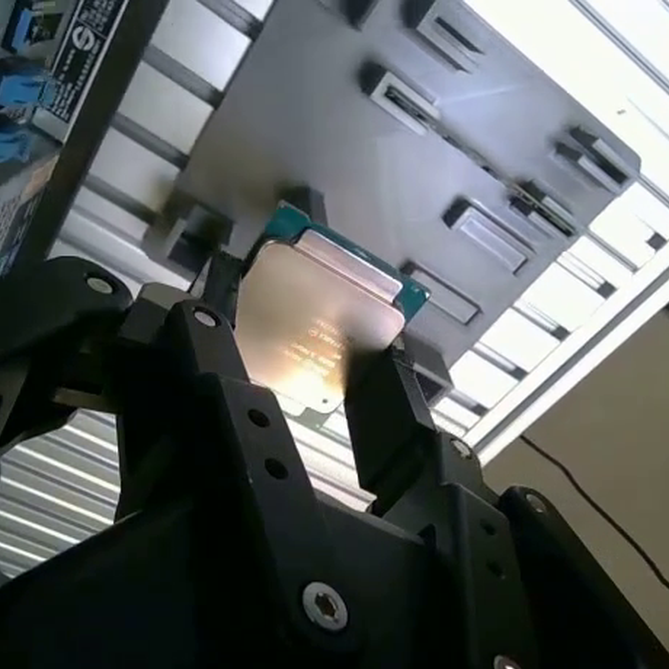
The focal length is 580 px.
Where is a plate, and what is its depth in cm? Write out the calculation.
Pixel: (303, 124)
Edge pixels: (255, 41), (527, 289)
Size in the image = sqrt((527 - 255)^2 + (289 - 41)^2) = 368 px
Real size: about 21.8 cm
Distance from the camera = focal length * real size / size in the image = 580 * 21.8 / 368 = 34.4 cm
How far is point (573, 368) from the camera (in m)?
0.408
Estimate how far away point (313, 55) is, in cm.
29.5
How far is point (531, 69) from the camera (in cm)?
29.8
